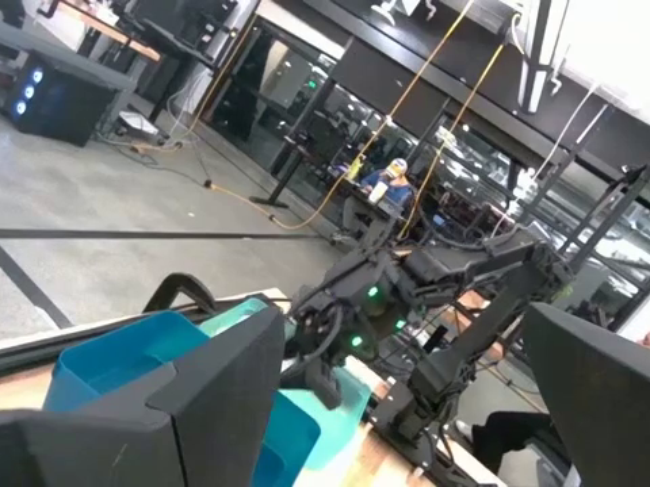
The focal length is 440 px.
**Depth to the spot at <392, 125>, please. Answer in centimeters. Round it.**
417 cm

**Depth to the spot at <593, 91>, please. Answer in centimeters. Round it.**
383 cm

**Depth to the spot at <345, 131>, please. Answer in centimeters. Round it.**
420 cm

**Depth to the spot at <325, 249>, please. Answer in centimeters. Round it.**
481 cm

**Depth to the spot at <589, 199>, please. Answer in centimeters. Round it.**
381 cm

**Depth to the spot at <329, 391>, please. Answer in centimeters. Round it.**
51 cm

